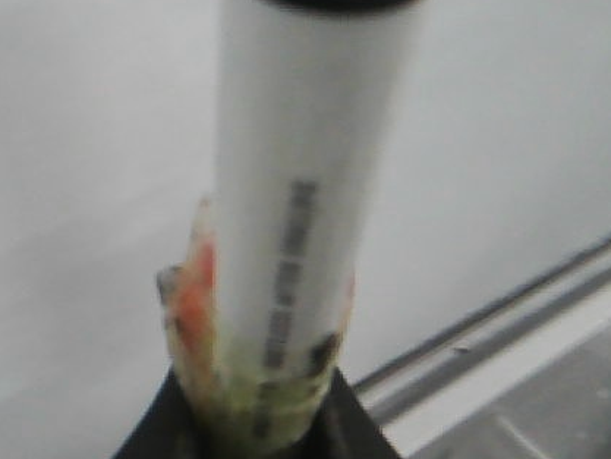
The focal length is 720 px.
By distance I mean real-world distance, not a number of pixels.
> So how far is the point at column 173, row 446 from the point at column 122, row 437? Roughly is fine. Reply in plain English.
The estimated distance from the point at column 122, row 437 to the point at column 173, row 446 is 8 centimetres.
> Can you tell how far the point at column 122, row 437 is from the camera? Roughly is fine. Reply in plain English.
By my estimate, the point at column 122, row 437 is 16 centimetres from the camera.
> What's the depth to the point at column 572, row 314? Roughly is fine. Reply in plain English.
The point at column 572, row 314 sits 30 centimetres from the camera.
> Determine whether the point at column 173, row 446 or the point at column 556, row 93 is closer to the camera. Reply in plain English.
Of the point at column 173, row 446 and the point at column 556, row 93, the one in front from the camera's view is the point at column 173, row 446.
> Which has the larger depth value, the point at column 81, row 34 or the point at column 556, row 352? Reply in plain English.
Measured from the camera, the farther of the point at column 81, row 34 and the point at column 556, row 352 is the point at column 556, row 352.
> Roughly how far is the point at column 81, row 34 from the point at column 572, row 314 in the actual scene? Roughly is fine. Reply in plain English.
The distance of the point at column 81, row 34 from the point at column 572, row 314 is about 25 centimetres.
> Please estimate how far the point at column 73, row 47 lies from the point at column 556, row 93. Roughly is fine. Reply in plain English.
The distance of the point at column 73, row 47 from the point at column 556, row 93 is about 12 centimetres.
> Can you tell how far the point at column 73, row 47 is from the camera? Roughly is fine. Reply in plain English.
The point at column 73, row 47 has a depth from the camera of 9 centimetres.
